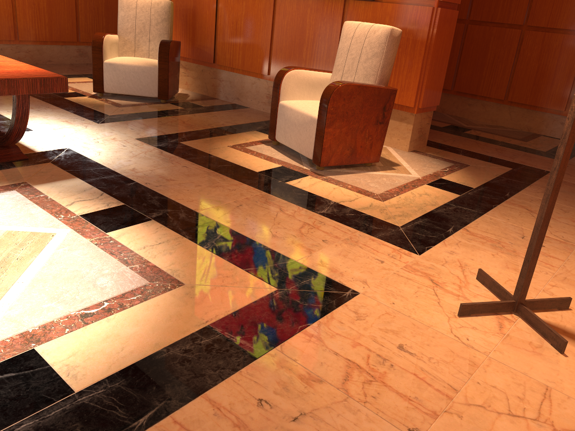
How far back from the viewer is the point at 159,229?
7.47 ft

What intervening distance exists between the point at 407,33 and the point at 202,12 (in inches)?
95.6

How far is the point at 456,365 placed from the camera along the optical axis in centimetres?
158

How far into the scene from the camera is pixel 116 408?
128 cm

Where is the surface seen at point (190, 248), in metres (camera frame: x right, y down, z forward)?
(-0.42, 0.23, 2.14)

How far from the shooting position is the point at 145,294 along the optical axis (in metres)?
1.77

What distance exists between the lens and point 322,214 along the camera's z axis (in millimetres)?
2642

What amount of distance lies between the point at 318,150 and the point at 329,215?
77 cm

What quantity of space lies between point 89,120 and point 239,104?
5.63 ft

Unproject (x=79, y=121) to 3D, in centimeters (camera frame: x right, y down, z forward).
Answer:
(-165, -59, 394)

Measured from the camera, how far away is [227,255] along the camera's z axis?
83.0 inches

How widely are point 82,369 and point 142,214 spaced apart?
110cm

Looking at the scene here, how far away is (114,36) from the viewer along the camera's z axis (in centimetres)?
500

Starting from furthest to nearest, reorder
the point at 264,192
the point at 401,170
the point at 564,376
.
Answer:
the point at 401,170 > the point at 264,192 > the point at 564,376

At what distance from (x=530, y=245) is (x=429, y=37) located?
7.88ft

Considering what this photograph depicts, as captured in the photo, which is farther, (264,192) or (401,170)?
(401,170)

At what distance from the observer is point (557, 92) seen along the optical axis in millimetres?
5209

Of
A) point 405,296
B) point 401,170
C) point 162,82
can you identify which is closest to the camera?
point 405,296

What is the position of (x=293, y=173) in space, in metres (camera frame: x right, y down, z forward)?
(0.04, -0.15, 3.26)

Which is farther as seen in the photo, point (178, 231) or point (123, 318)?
point (178, 231)

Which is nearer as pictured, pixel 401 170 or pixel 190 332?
pixel 190 332

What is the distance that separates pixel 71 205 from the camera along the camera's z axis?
95.6 inches

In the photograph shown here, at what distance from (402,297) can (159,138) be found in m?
2.40
